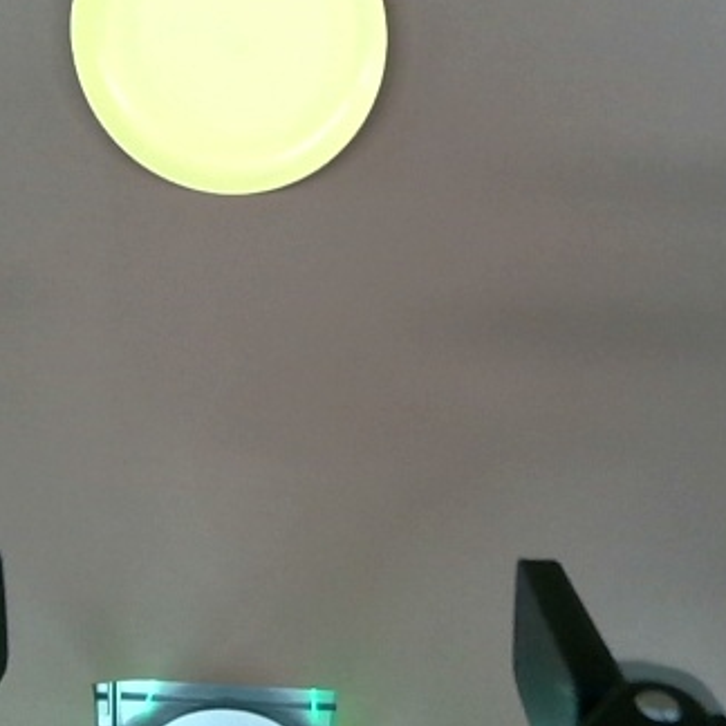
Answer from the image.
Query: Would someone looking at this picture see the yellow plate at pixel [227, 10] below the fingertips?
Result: No.
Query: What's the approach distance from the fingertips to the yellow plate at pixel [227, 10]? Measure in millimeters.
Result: The yellow plate at pixel [227, 10]: 373 mm.
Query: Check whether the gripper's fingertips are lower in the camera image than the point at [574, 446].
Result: Yes.
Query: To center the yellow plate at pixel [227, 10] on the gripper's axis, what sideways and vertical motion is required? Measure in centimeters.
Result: The sideways and vertical offset from the gripper's axis to the yellow plate at pixel [227, 10] is 4.4 cm left and 17.0 cm up.
